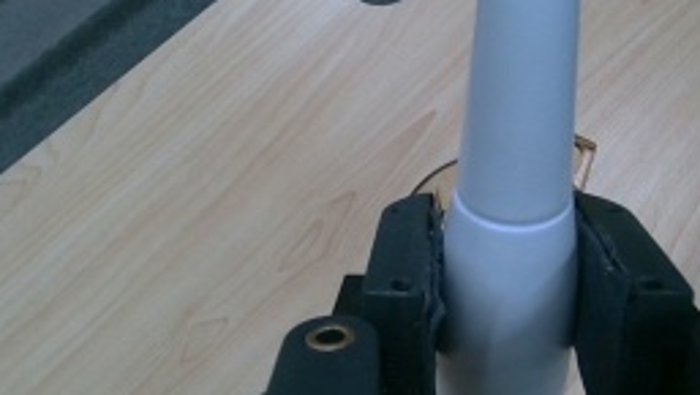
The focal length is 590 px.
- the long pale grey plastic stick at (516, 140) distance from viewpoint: 8 cm
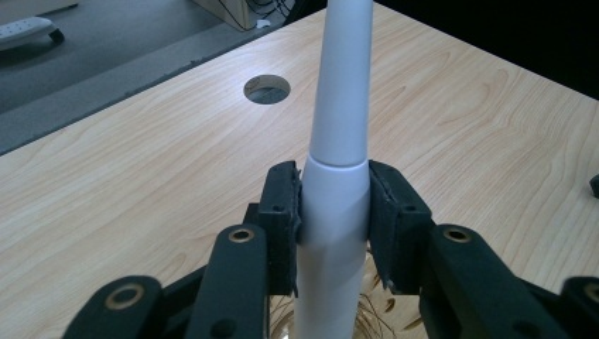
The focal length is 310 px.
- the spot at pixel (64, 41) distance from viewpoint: 140 cm
